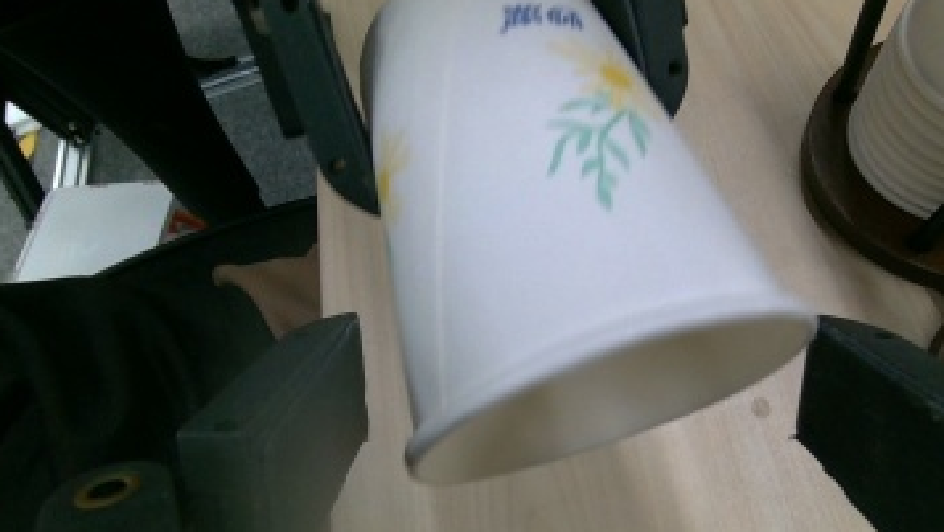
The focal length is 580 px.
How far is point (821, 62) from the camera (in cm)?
23.5
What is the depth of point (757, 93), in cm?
23.5
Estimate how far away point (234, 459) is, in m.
0.060
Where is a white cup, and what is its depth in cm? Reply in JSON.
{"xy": [598, 313], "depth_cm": 6.6}
